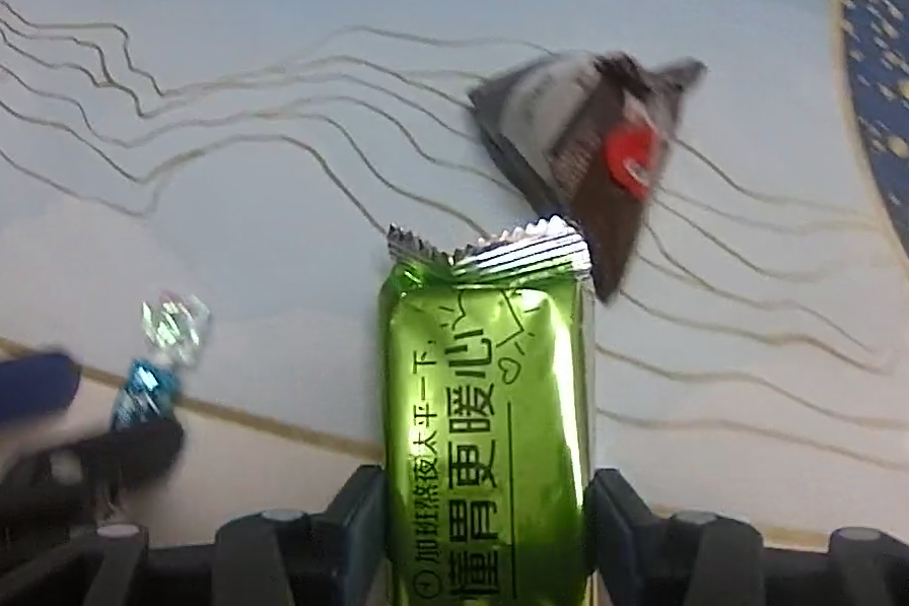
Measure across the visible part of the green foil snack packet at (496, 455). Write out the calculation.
Actual size: about 3.9 cm
Edge pixels: (387, 456), (589, 455)
Size in the image = sqrt((589 - 387)^2 + (456 - 455)^2) = 202 px
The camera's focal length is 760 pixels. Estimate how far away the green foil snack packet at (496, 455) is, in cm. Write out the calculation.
Distance from the camera = focal length * actual size / size in the image = 760 * 3.9 / 202 = 14.7 cm
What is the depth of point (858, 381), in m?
0.172
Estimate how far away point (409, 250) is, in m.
0.157
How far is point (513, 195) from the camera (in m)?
0.194
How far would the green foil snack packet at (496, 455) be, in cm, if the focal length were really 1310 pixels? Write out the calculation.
Distance from the camera = focal length * actual size / size in the image = 1310 * 3.9 / 202 = 25.3 cm
